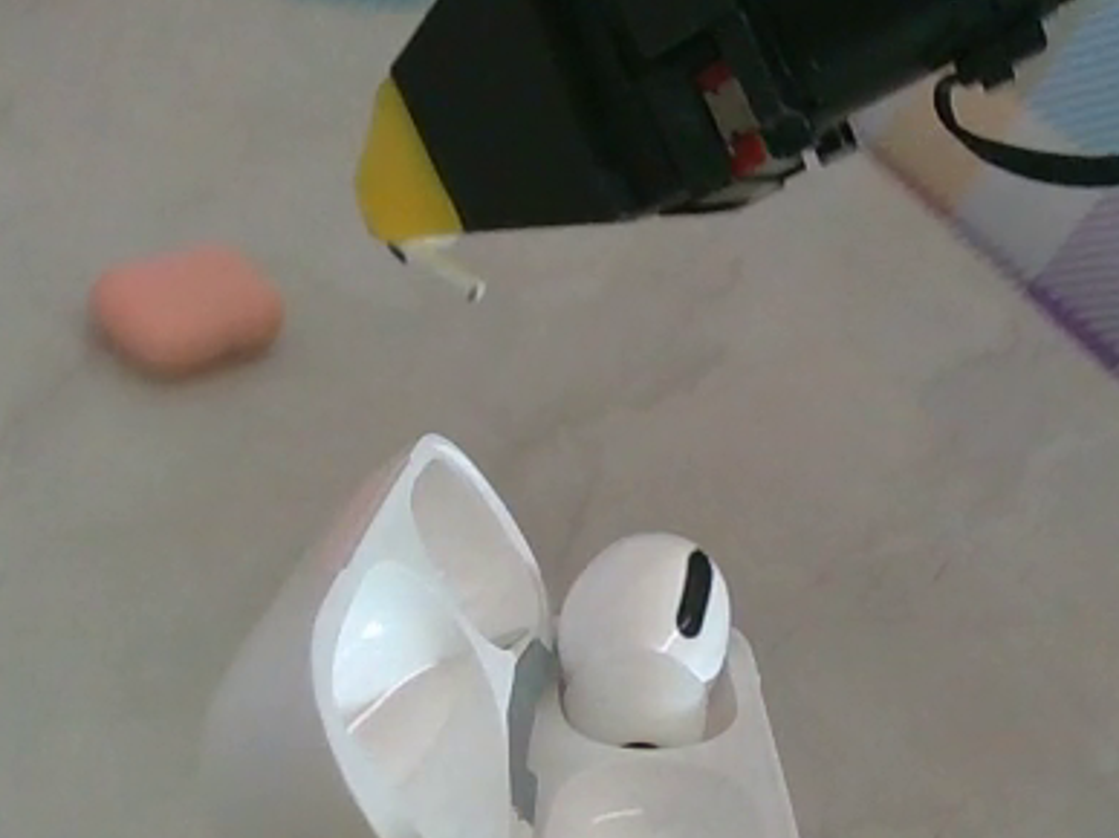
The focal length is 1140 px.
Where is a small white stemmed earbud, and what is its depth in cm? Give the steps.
Location: (646, 622)
Edges: (559, 641), (727, 641)
Span in the image = 727 - 559 = 168 px
Actual span: about 1.5 cm
Distance = focal length * actual span / span in the image = 1140 * 1.5 / 168 = 10.2 cm
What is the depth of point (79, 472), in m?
0.337
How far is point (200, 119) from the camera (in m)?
0.496
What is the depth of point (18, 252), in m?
0.391
